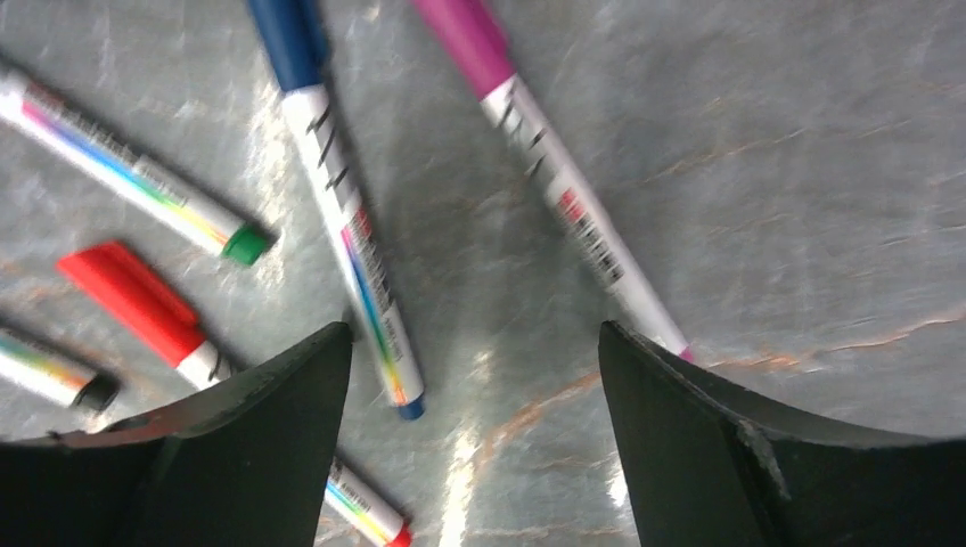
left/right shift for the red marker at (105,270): Left 10.4 cm
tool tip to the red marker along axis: 0.6 cm
